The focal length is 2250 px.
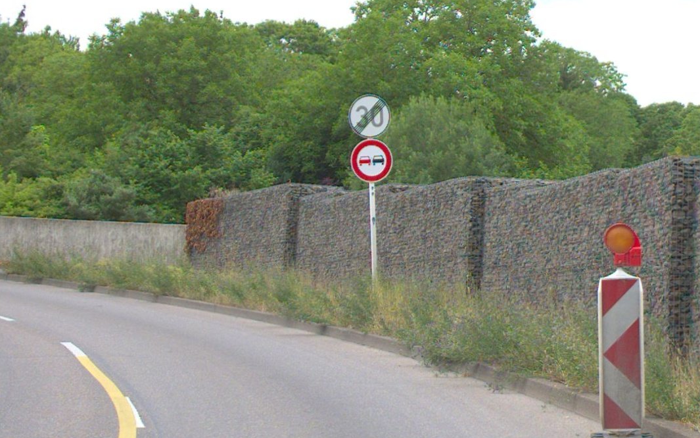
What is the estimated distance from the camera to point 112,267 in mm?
45786

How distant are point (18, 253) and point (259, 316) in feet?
70.1

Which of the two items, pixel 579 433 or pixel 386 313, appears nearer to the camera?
pixel 579 433

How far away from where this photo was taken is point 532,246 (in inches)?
1106

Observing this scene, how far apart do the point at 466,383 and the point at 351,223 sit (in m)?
14.8

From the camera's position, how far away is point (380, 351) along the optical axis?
27083mm

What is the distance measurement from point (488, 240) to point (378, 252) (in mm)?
5393

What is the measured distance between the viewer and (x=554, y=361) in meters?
20.9

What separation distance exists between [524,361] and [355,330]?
28.9 feet

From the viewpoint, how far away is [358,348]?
1080 inches

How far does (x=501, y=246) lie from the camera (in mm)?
29445

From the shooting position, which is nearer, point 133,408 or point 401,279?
point 133,408

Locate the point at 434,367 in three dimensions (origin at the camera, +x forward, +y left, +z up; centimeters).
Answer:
(2452, -93, -160)

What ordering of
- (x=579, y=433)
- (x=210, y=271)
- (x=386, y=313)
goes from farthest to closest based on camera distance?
(x=210, y=271), (x=386, y=313), (x=579, y=433)

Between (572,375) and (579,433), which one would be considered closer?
(579,433)

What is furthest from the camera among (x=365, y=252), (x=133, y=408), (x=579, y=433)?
(x=365, y=252)

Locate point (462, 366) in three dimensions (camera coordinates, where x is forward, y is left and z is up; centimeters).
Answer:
(2358, -118, -154)

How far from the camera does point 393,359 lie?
1013 inches

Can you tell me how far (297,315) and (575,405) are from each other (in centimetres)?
1520

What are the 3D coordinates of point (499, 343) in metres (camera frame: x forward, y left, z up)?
(21.14, -1.40, -1.16)

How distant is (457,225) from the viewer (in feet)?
101

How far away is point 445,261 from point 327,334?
2631 millimetres

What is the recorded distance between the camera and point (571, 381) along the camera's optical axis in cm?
1993
